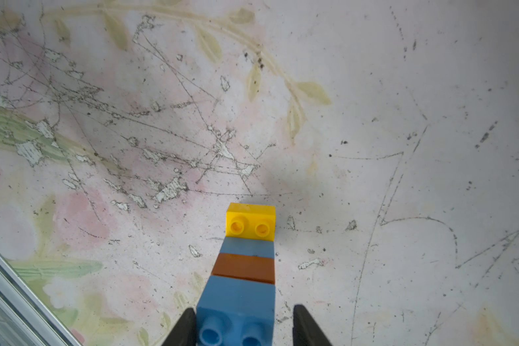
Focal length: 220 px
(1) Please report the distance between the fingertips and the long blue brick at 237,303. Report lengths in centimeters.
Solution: 1.1cm
